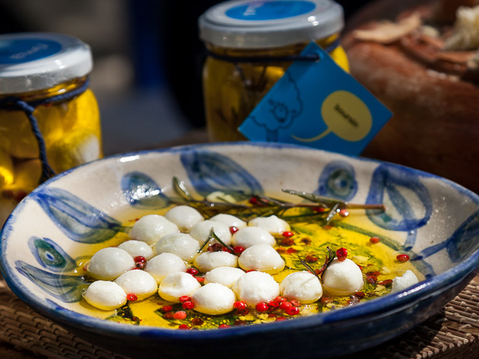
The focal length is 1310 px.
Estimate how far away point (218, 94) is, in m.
0.711
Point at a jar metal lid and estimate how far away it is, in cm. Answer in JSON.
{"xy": [15, 64], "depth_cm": 62.4}
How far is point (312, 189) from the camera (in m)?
0.670
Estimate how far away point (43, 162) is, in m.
0.638
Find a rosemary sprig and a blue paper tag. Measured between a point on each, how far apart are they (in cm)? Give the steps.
Rosemary sprig: pixel (275, 204), depth ≈ 66.4 cm
Blue paper tag: pixel (317, 109), depth ≈ 70.4 cm
Offset in the image plane ≈ 5.7 cm
Depth offset = 70.4 - 66.4 = 4.0 cm
Total distance = √(offset in the image plane² + depth offset²) = √(5.7² + 4.0²) = 7.0 cm
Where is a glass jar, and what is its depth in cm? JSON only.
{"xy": [17, 116], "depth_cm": 63.1}
